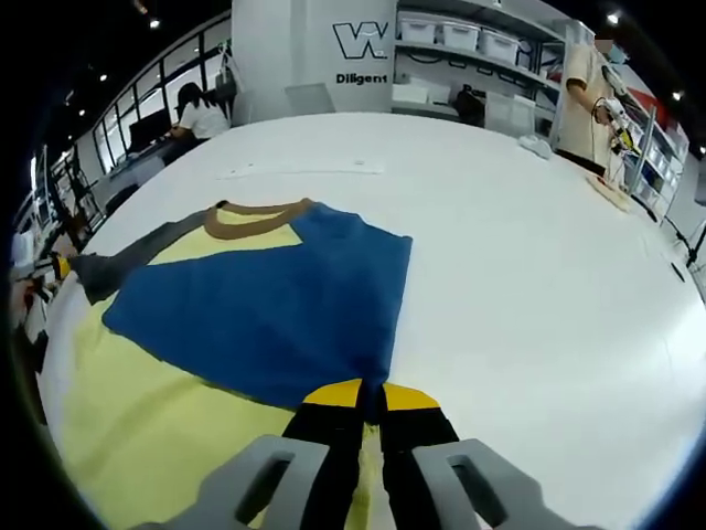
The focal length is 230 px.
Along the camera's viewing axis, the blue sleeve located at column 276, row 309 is 0.148 meters out.
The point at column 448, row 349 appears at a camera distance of 0.134 meters.
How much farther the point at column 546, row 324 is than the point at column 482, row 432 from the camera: 0.044 meters.
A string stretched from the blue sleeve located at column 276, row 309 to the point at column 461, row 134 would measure 0.667 meters.
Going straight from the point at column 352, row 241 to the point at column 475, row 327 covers 0.119 meters.
